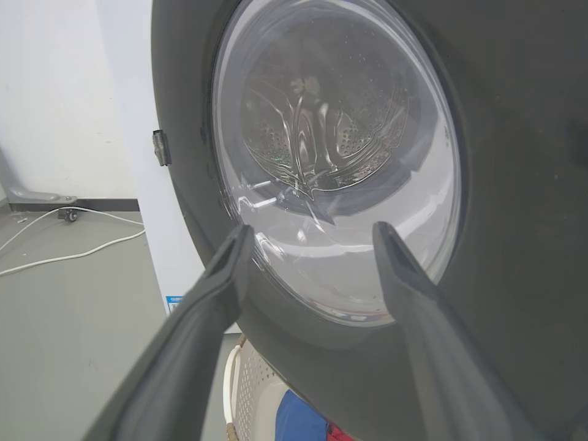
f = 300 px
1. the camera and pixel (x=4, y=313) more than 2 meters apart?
no
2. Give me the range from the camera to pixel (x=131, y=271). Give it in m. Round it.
Estimated at 0.89 meters.
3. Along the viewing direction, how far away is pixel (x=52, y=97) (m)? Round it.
Its depth is about 0.94 meters.
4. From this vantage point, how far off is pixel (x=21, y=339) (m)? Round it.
It's about 0.70 meters away.
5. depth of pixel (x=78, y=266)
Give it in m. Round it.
It's about 0.90 meters away.
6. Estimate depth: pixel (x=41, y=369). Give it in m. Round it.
0.64 meters from the camera.
